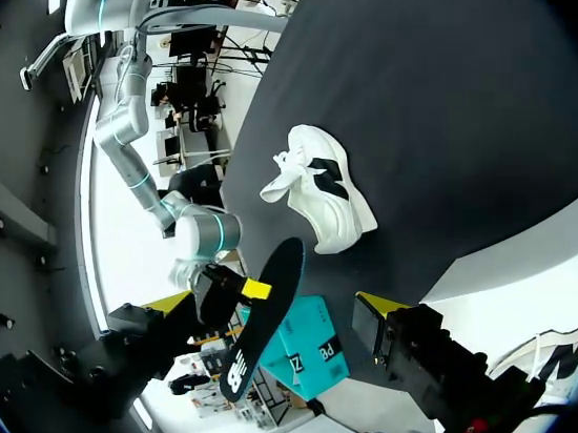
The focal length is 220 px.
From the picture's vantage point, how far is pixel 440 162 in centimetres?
26.3

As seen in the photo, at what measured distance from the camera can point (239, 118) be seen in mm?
2779

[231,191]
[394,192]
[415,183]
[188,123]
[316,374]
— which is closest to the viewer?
[415,183]

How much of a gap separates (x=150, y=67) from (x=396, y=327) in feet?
3.414

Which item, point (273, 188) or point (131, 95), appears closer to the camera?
point (273, 188)

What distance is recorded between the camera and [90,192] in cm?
259.1

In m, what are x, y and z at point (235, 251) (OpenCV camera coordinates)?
(-0.695, 0.466, 2.842)

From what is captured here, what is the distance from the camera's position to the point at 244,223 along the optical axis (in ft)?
3.384

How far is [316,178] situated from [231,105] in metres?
3.130

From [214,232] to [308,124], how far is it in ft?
1.146

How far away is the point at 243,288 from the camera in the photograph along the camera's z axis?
1.042 feet

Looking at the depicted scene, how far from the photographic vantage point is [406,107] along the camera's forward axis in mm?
286

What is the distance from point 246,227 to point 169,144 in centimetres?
313.7

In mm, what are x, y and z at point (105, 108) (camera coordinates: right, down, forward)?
(-3938, -2343, 3143)

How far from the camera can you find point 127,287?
8.233ft

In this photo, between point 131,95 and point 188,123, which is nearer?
point 131,95

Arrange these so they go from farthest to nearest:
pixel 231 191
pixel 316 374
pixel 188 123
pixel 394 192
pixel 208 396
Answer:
pixel 188 123 → pixel 208 396 → pixel 231 191 → pixel 316 374 → pixel 394 192

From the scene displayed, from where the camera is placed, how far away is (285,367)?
2.391 feet

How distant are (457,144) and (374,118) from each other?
0.517 ft

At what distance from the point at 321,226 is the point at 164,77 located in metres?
5.247

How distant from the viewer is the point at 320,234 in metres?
0.423

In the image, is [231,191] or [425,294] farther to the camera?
[231,191]

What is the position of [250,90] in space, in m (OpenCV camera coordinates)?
(-0.443, -1.512, 2.340)
